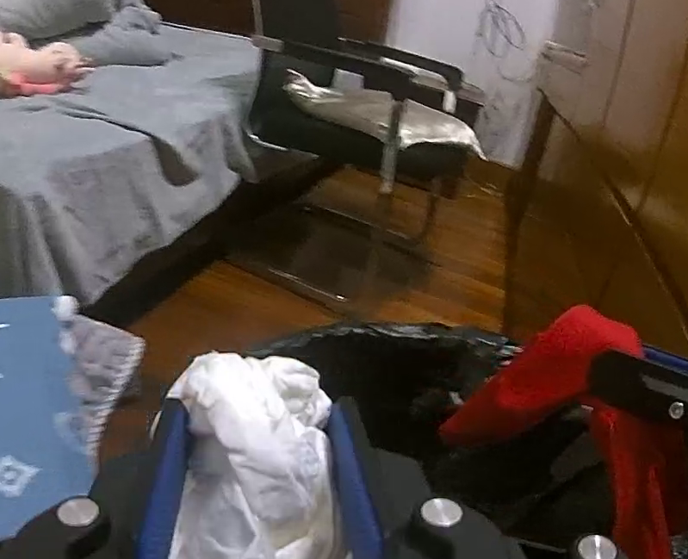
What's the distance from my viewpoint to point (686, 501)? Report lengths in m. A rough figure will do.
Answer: 0.15 metres.
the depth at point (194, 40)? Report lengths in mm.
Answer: 2046 millimetres.
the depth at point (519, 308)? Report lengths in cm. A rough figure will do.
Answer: 133 centimetres.
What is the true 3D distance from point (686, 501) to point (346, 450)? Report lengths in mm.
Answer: 146 millimetres.
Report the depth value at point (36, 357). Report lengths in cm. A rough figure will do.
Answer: 32 centimetres.
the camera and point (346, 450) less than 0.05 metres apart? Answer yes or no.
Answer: No.
